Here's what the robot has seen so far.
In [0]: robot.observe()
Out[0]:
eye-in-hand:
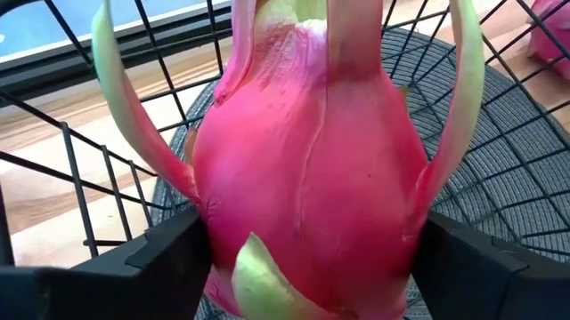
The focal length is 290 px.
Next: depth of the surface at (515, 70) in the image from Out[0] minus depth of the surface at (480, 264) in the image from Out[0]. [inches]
The gap is 8.7 inches.

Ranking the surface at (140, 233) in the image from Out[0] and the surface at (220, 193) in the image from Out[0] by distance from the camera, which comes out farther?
The surface at (140, 233) in the image from Out[0].

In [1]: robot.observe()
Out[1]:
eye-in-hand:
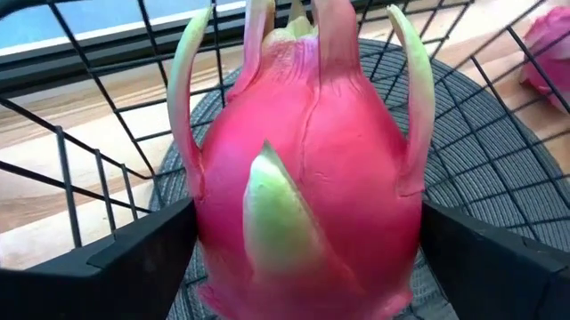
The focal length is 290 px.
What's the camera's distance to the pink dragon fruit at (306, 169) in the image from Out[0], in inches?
It's 2.8 inches away.

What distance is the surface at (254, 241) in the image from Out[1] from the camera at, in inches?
The surface at (254, 241) in the image from Out[1] sits about 3.1 inches away.

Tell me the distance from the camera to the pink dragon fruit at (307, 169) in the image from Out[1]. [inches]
Depth: 3.1 inches.

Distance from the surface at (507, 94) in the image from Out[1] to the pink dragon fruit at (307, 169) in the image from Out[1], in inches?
They're about 12.6 inches apart.

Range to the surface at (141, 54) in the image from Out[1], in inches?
About 9.0 inches.

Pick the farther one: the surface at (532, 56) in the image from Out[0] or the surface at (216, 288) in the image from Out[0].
The surface at (532, 56) in the image from Out[0] lies farther out.

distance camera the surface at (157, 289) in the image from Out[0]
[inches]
Somewhere near 2.4 inches.

